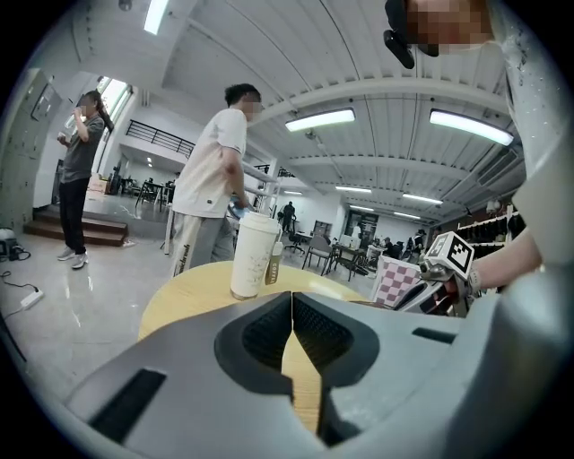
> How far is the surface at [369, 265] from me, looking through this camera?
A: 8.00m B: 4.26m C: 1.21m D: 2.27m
B
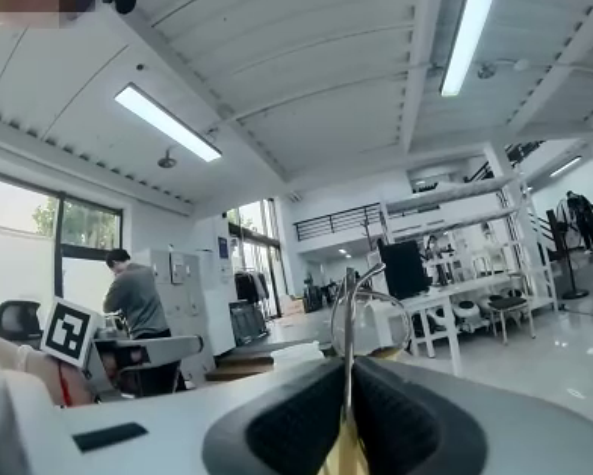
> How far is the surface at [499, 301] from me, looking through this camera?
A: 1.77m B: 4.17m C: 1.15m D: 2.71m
A
